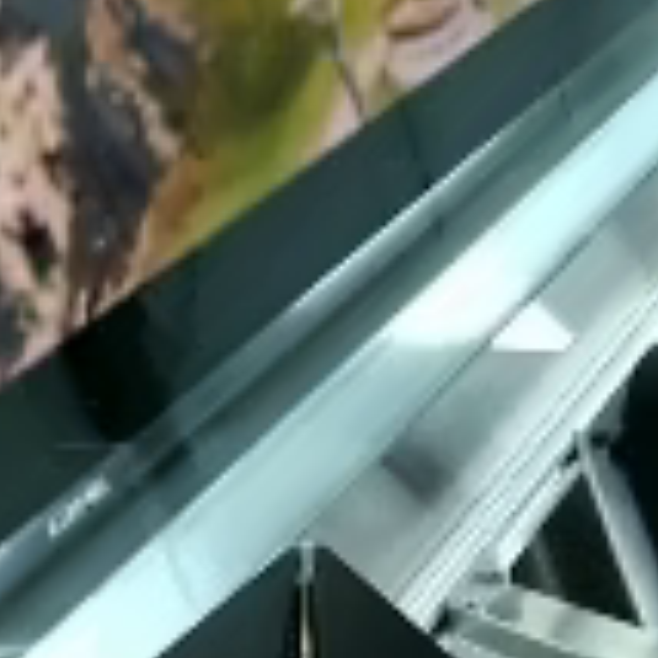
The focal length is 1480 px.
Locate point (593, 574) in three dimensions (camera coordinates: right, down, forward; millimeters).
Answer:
(120, 112, 671)

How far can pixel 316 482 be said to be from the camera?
54.3cm

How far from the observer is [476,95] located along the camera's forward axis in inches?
26.53

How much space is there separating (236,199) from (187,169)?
0.086ft

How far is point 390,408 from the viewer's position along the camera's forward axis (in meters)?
0.580

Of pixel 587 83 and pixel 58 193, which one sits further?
pixel 587 83

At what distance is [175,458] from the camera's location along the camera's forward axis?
1.640 feet

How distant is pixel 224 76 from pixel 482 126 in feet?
0.567

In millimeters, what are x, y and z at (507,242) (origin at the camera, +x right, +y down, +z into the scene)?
(79, -38, 659)

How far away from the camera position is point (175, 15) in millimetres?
523

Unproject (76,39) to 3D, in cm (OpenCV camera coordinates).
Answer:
(-8.2, -9.5, 48.5)

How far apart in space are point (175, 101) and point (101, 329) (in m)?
0.090

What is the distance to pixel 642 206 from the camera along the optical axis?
759 millimetres

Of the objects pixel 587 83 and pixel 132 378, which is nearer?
pixel 132 378

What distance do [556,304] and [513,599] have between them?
0.160 meters

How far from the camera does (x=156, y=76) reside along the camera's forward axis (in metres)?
0.513

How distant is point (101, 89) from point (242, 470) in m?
0.138

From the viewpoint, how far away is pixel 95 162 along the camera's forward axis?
48.6 cm

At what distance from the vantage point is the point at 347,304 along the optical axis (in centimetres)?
58.6

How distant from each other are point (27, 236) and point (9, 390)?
0.049 metres
